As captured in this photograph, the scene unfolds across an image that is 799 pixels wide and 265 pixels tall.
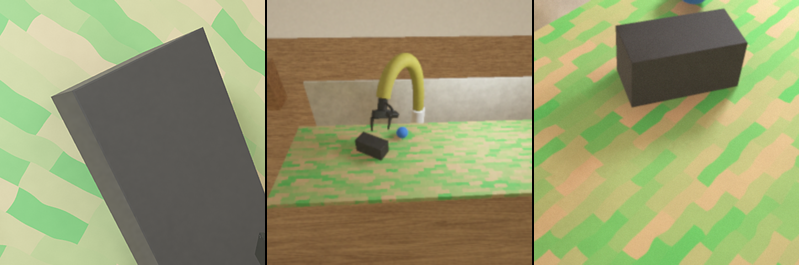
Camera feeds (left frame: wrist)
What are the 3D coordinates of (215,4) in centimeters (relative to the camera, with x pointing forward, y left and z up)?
(25.6, -7.0, 10.8)

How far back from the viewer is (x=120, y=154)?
0.148 m

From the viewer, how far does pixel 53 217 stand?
0.714ft

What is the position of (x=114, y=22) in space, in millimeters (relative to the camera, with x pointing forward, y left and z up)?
(224, 14, 82)

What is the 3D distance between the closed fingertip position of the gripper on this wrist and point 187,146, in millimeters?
68

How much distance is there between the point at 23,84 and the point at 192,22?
14.4 cm

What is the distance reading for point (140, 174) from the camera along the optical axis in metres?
0.153

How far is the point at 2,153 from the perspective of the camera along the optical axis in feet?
0.659

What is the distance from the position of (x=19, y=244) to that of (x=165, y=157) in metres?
0.129

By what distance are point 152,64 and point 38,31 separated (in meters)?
0.098

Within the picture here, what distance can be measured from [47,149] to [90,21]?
0.321ft

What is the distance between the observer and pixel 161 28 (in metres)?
0.239

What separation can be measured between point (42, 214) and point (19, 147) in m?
0.052

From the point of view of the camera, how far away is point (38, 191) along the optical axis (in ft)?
0.696

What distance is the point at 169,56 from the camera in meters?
0.154

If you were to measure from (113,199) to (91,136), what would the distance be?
2.23 inches

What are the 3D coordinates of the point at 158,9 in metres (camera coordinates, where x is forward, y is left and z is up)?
(0.237, -0.021, 0.097)

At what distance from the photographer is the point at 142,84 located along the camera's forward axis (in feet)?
0.491

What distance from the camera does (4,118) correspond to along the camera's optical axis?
20.0 cm
